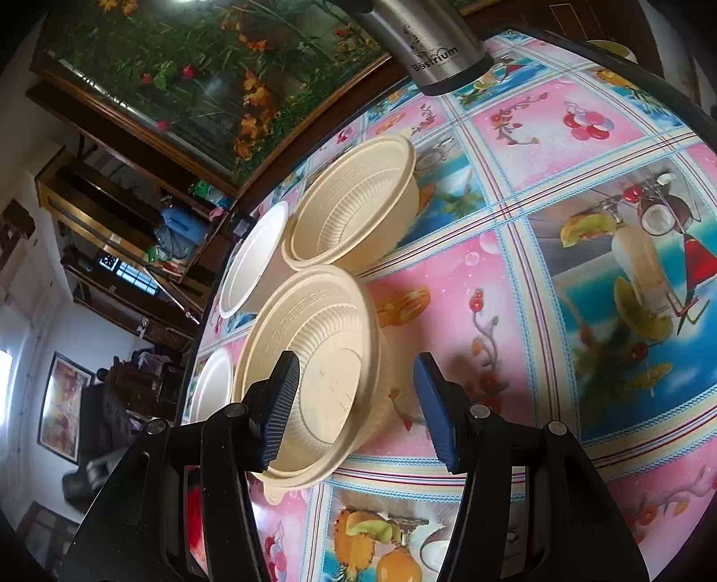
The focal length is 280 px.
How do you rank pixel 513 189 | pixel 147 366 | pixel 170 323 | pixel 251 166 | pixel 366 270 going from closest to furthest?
pixel 513 189 < pixel 366 270 < pixel 251 166 < pixel 147 366 < pixel 170 323

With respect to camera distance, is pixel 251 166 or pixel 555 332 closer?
pixel 555 332

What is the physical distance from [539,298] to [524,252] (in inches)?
1.18

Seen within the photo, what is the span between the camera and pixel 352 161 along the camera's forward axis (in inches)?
10.14

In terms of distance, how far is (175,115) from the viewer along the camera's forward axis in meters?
0.990

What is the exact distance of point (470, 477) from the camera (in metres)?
0.053

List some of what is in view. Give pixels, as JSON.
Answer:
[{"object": "steel flask", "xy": [430, 45]}]

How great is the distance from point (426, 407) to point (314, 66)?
1.297 metres

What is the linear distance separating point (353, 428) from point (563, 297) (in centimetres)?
11.6

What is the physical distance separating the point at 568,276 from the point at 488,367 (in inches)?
2.46

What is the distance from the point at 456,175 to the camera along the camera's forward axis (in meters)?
0.199

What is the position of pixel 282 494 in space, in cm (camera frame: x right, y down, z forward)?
(-5.8, 16.0, 17.2)

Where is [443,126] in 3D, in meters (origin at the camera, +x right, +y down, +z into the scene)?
(0.094, -0.177, 0.244)

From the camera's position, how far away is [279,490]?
0.574ft

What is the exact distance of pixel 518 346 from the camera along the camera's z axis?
115 mm

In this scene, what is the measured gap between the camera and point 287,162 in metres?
1.220

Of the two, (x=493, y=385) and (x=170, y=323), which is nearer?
(x=493, y=385)

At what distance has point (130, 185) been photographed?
1.611 meters
